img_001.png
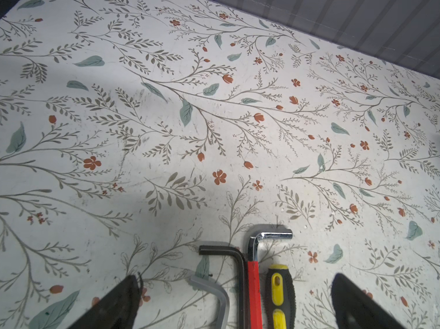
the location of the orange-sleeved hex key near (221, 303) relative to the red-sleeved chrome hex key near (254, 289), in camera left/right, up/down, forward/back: 2.9 cm left, 0.9 cm down and 0.6 cm back
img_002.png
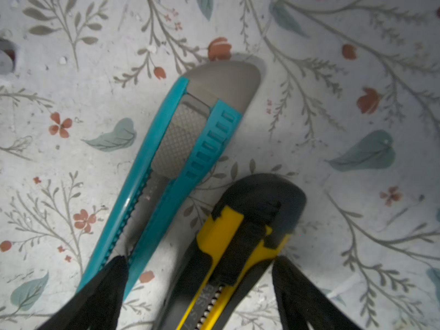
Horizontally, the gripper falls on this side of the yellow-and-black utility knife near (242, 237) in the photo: left
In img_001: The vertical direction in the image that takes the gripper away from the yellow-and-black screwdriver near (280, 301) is up.
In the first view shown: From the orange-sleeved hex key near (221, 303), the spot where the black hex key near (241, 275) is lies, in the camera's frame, 1.8 cm right, 1.7 cm up and 1.3 cm forward.
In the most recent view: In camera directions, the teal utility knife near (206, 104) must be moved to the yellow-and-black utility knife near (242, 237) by 1.7 cm right, 5.6 cm down and 0.5 cm forward.
